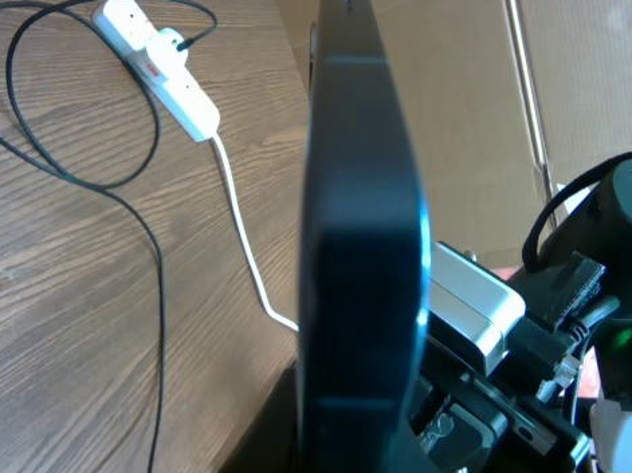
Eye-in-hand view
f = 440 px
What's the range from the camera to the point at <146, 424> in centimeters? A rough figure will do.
49 cm.
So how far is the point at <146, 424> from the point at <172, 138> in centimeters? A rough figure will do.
37 cm.
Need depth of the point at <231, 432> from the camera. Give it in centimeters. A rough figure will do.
61 cm.
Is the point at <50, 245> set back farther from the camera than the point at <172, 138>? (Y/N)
N.
